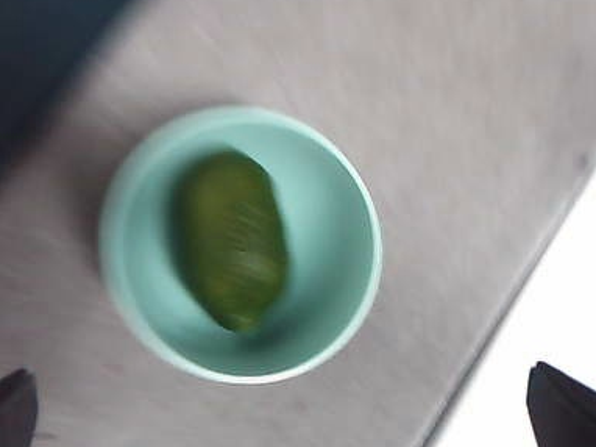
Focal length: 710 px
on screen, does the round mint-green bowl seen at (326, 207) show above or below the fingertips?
above
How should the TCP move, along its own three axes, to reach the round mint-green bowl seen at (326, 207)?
20mm right, then 47mm down, then 221mm forward
